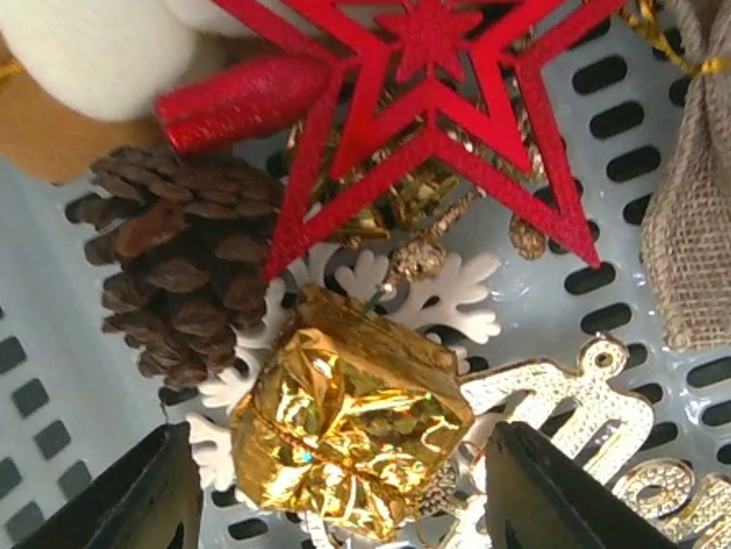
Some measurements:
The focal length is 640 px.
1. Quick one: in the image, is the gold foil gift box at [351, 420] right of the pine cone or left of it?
Right.
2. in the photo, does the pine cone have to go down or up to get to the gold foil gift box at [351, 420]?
Down.
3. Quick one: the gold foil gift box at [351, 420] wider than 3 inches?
No.
